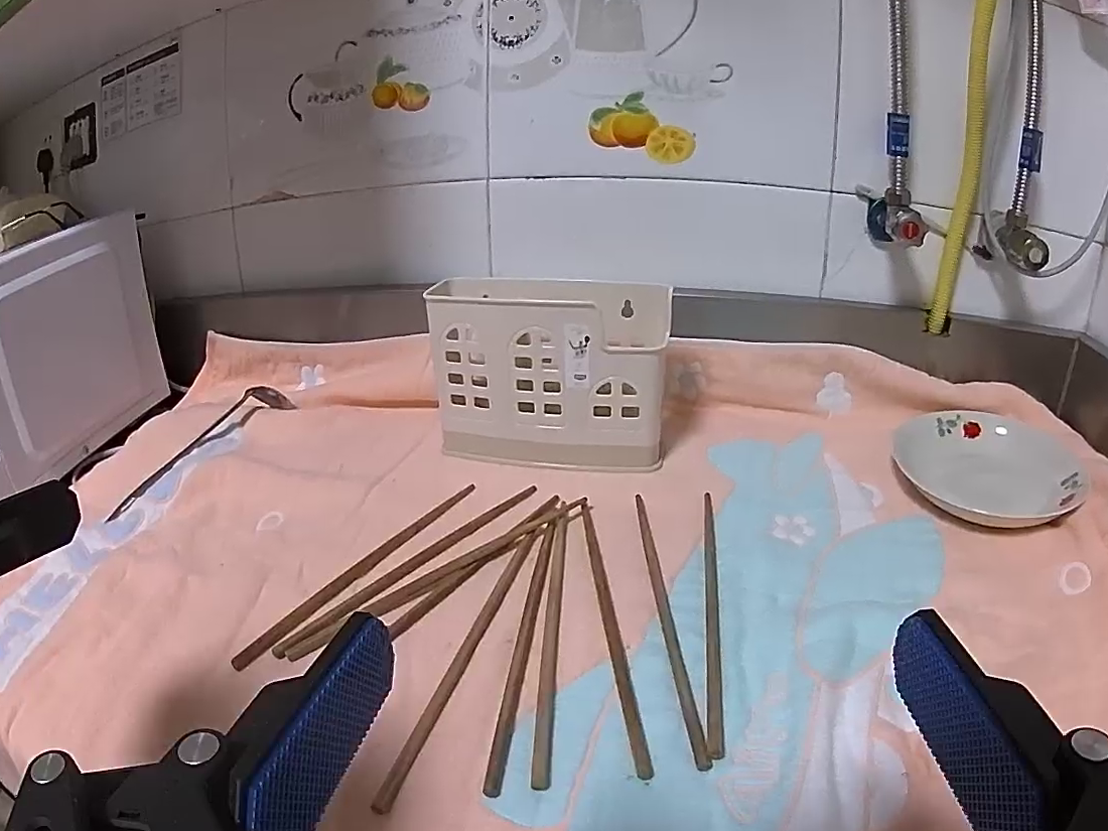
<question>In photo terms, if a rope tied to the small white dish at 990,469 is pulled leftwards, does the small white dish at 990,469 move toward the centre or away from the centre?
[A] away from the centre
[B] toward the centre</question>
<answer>B</answer>
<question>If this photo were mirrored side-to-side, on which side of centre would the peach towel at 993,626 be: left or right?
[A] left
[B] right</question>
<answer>A</answer>
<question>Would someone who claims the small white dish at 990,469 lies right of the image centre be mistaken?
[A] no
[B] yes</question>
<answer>A</answer>
